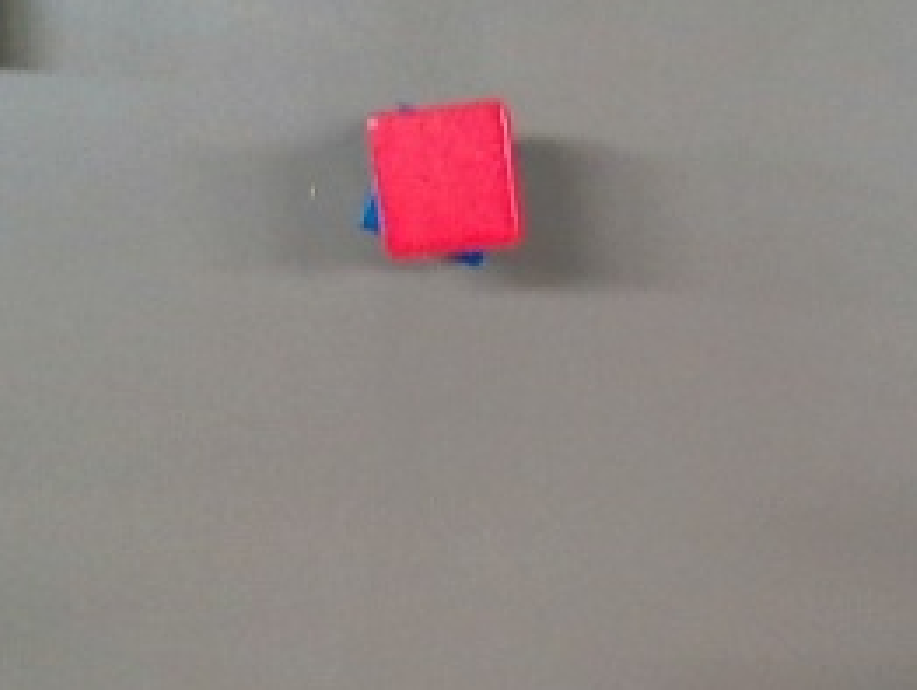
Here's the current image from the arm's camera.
How far away from the viewer does the red block sit? (in cm) Round it.
=> about 48 centimetres
What's the minimum gripper opening that fits around the red block? (in cm) Round it.
=> about 5 centimetres
